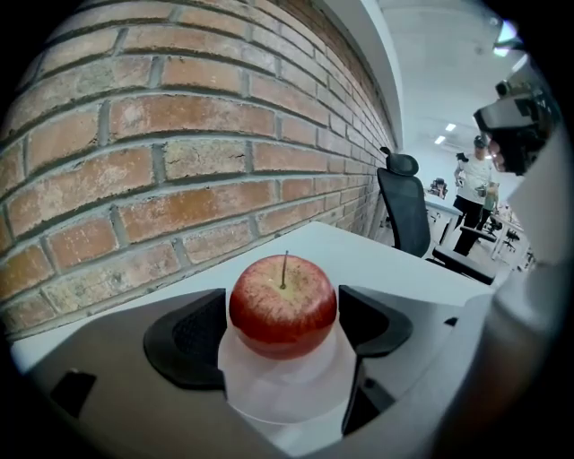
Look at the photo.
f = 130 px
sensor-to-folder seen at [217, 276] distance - not in the image
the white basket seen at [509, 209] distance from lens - white basket not found
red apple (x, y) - [282, 305]
